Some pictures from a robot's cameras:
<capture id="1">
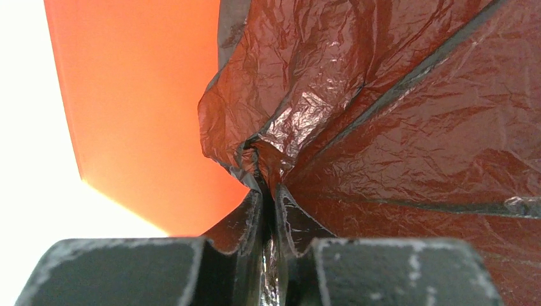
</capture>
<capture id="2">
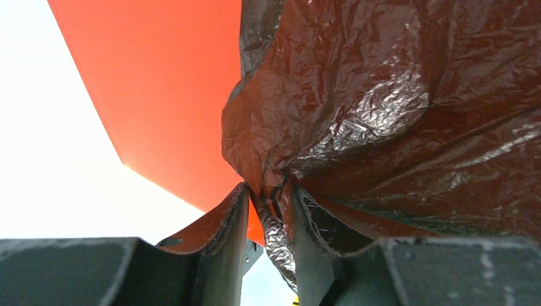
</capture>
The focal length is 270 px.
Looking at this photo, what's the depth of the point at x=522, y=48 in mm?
88 millimetres

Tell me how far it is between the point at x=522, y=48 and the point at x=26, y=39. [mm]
278 millimetres

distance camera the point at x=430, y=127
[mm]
110 millimetres

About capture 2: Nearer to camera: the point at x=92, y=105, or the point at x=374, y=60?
The point at x=374, y=60

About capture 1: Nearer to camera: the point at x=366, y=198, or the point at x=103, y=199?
The point at x=366, y=198

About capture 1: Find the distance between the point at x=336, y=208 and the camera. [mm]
178 millimetres

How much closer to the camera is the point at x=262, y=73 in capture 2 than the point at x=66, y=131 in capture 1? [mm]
137 millimetres

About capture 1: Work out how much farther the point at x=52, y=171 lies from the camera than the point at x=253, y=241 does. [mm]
181 millimetres

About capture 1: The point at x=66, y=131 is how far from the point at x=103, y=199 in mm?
88 millimetres

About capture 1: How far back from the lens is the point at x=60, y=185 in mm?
267 millimetres

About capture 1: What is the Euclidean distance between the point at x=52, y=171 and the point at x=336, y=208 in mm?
264 millimetres

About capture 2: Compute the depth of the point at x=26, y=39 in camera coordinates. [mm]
191 millimetres

